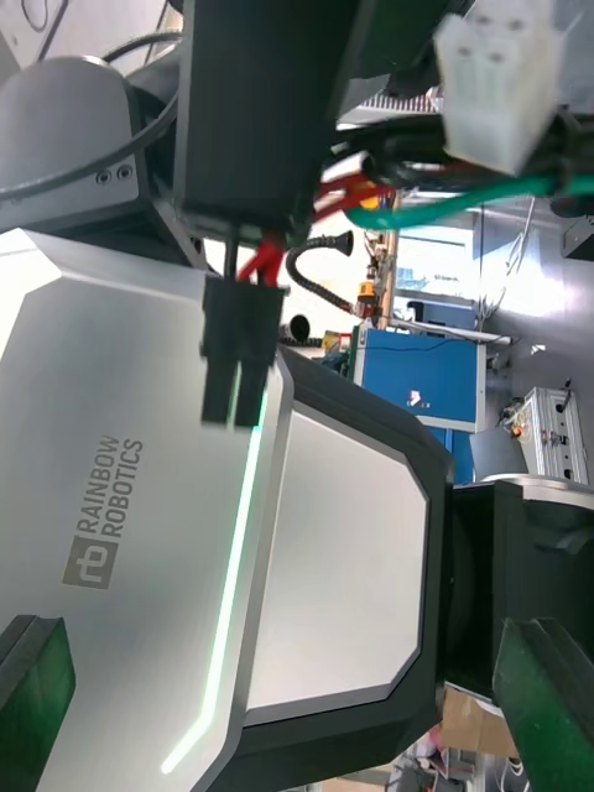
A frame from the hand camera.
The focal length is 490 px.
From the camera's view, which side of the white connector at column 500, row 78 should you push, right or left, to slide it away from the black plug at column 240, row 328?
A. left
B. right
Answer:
A
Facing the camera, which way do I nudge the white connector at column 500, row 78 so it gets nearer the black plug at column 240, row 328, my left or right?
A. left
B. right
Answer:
B
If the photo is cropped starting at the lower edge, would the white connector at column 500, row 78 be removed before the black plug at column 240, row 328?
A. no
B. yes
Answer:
A
